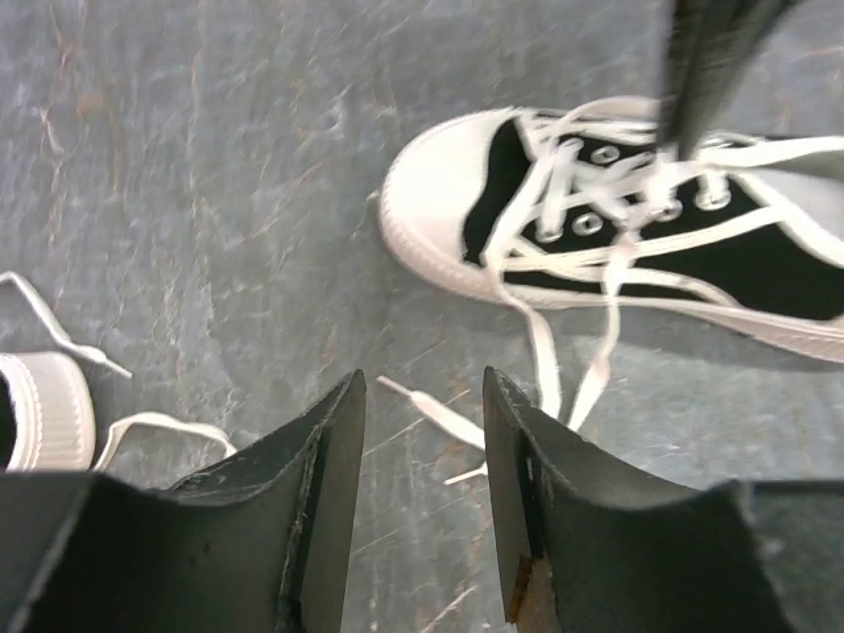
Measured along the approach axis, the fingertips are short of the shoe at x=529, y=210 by 9.3 centimeters.
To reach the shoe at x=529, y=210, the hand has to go right.
